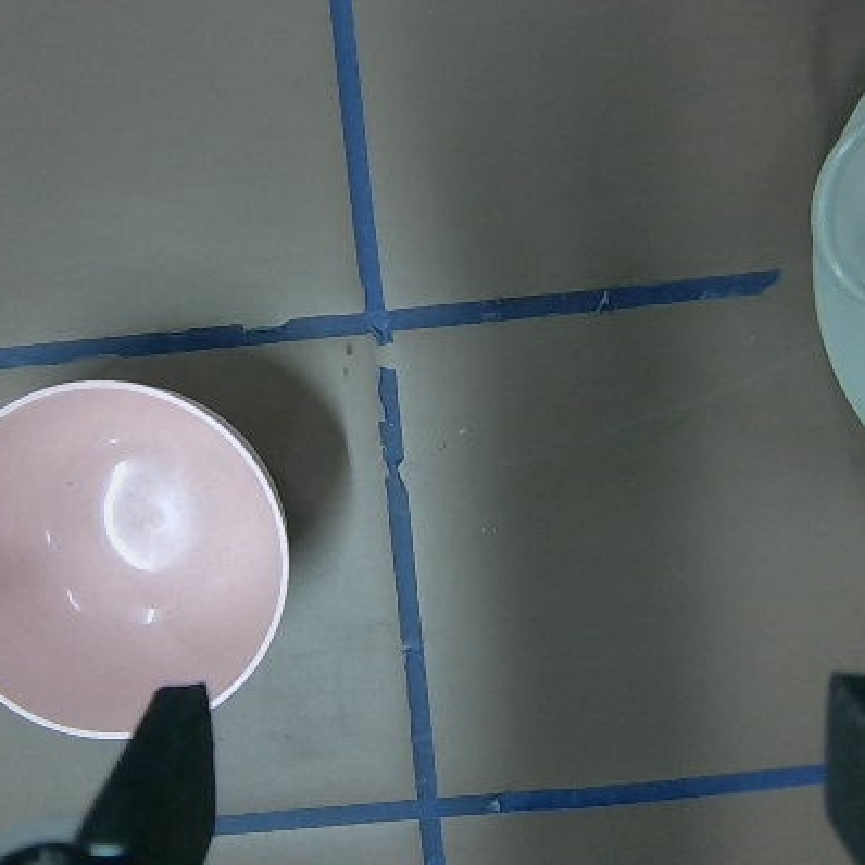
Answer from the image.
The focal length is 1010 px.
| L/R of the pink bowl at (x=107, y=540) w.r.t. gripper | Left. |
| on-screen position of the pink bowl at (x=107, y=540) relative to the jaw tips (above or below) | Above. |
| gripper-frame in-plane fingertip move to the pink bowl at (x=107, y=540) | 16 cm left, then 6 cm down. |
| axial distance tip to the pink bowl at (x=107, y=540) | 30 cm. |
